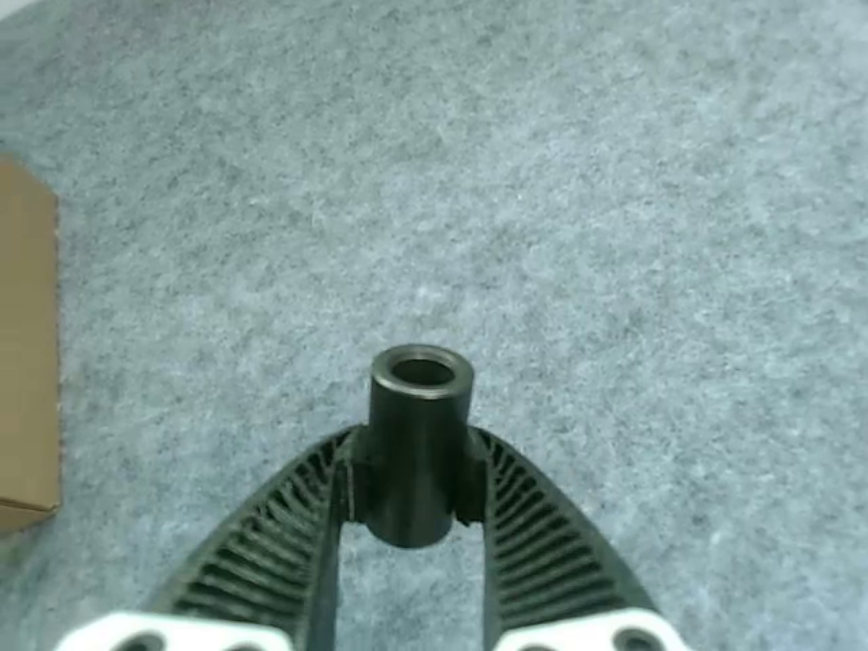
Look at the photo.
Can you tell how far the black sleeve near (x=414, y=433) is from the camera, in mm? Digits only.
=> 108
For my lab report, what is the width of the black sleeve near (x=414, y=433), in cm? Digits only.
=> 2
